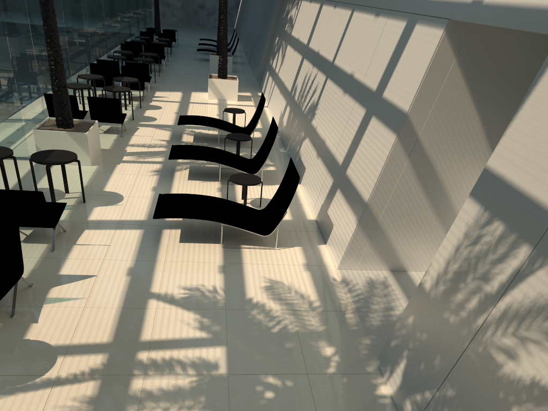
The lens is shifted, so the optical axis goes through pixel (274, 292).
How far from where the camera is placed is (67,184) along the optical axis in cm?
804

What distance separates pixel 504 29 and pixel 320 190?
3663 mm

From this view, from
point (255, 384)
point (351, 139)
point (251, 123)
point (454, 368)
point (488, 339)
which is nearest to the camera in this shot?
point (488, 339)

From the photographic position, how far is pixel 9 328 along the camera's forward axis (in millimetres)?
5008

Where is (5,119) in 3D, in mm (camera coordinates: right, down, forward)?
(-5136, -3309, 8912)

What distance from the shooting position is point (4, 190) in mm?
5883

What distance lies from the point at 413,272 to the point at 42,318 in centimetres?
498

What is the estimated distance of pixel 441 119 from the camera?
225 inches

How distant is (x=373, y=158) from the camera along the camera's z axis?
630cm

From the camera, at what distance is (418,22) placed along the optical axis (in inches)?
230

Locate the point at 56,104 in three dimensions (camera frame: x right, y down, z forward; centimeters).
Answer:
(-421, -363, 902)

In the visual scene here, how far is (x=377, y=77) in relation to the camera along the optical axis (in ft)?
22.2

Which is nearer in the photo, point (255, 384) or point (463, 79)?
point (255, 384)

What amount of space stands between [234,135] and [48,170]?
4.41 meters

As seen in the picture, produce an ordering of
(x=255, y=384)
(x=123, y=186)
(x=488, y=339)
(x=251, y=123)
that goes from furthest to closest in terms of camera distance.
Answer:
(x=251, y=123), (x=123, y=186), (x=255, y=384), (x=488, y=339)

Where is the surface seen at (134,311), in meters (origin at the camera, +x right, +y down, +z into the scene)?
(-1.63, 0.22, 5.47)

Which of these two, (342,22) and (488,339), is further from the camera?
(342,22)

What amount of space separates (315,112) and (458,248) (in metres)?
6.49

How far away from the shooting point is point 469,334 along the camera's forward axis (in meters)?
3.75

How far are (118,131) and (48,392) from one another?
351 inches

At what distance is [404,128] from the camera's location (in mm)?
5719

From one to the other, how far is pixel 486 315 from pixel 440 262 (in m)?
0.86

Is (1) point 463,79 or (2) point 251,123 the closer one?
(1) point 463,79
